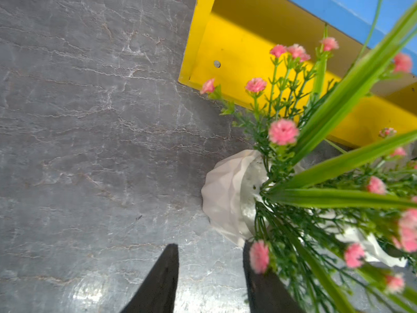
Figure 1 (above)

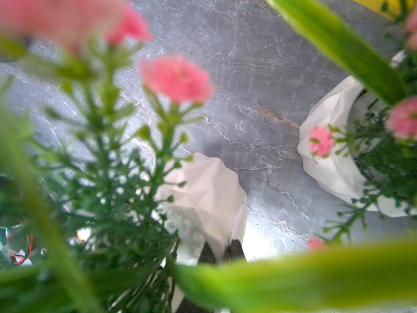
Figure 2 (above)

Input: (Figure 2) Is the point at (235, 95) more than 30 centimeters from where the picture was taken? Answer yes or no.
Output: no
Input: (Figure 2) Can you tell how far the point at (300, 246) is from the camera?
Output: That's 16.7 centimeters.
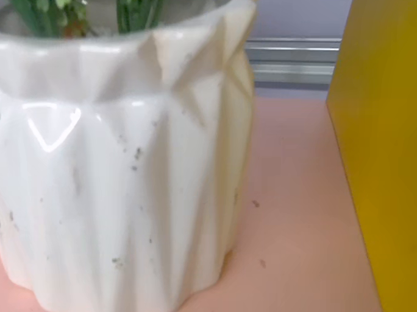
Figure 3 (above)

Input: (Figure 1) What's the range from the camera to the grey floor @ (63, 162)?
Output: Somewhere near 17.4 centimeters.
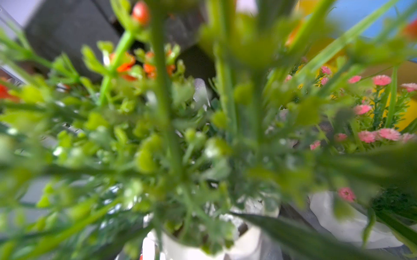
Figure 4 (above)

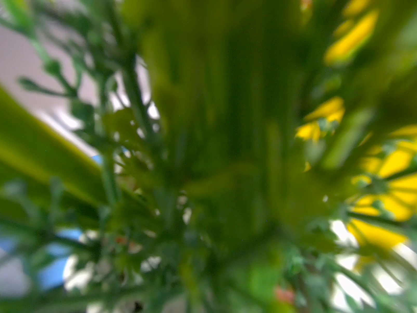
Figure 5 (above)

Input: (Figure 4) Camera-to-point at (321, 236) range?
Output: It's about 6.6 centimeters away.
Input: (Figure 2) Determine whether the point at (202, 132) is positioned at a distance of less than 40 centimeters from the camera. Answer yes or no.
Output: yes
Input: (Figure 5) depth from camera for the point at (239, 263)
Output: Estimated at 7.1 centimeters.
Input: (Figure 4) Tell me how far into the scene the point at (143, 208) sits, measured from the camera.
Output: Depth: 6.1 centimeters.
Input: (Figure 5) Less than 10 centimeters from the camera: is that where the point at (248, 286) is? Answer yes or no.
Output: yes
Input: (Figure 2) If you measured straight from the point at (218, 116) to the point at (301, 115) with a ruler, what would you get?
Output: I'd say 8.4 centimeters.
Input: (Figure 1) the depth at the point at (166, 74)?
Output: About 22.2 centimeters from the camera.
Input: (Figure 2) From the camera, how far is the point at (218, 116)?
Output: Somewhere near 19.0 centimeters.
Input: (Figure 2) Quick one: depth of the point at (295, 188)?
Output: It's about 16.8 centimeters away.
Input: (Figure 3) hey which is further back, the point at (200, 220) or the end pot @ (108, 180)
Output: The more distant is the point at (200, 220).
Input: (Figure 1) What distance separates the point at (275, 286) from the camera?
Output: 6.5 centimeters.
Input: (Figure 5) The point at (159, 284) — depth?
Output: About 7.0 centimeters.
